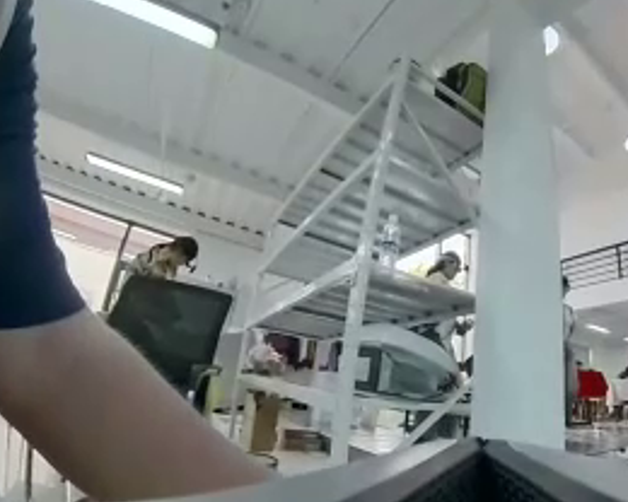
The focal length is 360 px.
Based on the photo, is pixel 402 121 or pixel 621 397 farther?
pixel 621 397

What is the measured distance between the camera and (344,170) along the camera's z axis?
2.22 metres

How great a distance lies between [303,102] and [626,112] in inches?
229.65

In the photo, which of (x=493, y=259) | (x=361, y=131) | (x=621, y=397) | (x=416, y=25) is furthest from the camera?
(x=621, y=397)

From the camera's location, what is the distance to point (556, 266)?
109.2 centimetres

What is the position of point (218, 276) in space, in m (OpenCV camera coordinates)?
(-1.463, 0.375, 6.054)

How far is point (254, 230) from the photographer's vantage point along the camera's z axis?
250.70 inches

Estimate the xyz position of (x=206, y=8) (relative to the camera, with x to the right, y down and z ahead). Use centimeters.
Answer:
(-90.7, -170.1, 260.9)

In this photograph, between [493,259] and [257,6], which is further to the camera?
[257,6]

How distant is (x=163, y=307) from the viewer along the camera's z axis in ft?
5.44

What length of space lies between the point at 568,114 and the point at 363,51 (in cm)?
513.4

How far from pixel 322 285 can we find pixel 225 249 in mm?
5028

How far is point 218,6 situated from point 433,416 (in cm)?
292.6

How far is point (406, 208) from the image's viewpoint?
164.0 cm

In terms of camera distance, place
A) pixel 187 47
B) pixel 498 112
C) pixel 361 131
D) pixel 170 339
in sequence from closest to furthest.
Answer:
pixel 498 112 → pixel 170 339 → pixel 361 131 → pixel 187 47

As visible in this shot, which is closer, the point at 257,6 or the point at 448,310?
the point at 448,310

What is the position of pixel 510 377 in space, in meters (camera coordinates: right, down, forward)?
(0.574, 0.403, 0.975)

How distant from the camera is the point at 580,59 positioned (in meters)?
4.30

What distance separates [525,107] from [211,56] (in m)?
2.65

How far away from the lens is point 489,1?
185.5 centimetres

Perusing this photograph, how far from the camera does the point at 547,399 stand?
0.93 meters

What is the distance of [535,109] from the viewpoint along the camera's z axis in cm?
131.9

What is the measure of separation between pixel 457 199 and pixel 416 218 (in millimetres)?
274
